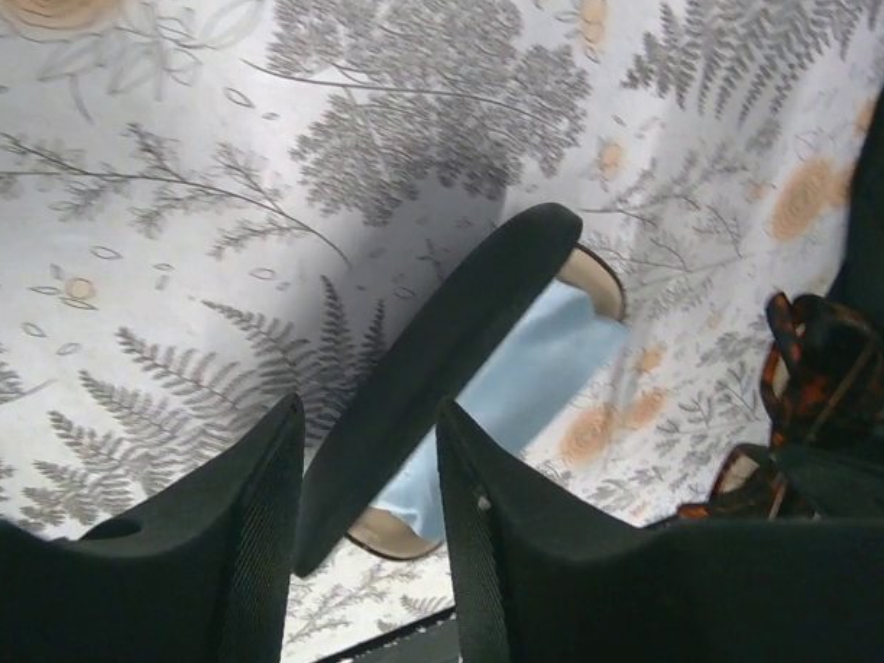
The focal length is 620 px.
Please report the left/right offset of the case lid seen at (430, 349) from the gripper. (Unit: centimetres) Something like 2 cm to the right.
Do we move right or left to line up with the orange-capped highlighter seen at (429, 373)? This photo doesn't show any orange-capped highlighter.
